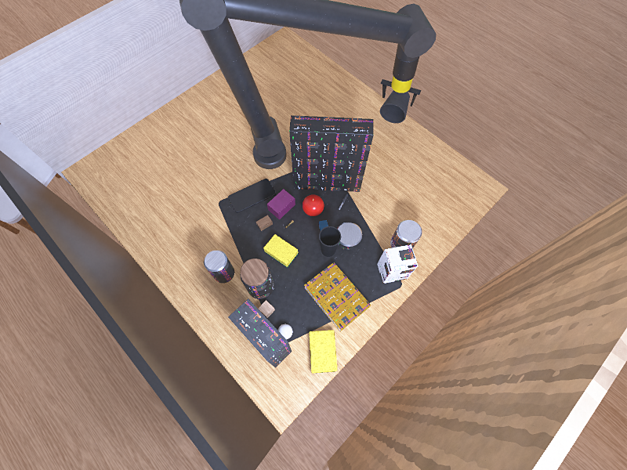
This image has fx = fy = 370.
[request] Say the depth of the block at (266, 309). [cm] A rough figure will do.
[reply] It's 107 centimetres away.
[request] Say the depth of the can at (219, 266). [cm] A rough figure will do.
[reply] It's 103 centimetres away.
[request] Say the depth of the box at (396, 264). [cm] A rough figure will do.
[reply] It's 103 centimetres away.
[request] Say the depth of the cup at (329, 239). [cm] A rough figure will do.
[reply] It's 116 centimetres away.
